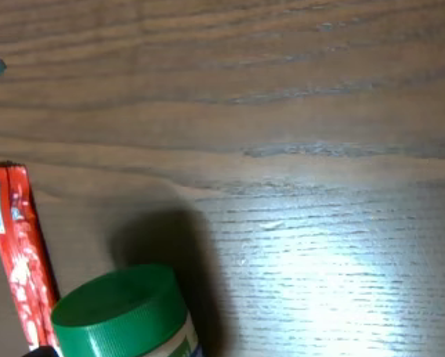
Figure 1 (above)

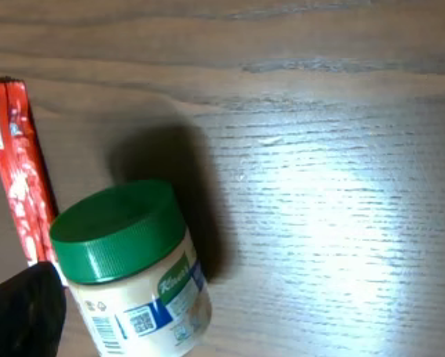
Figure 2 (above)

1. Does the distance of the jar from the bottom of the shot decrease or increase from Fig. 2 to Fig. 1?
decrease
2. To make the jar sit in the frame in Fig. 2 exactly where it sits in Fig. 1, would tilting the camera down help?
no
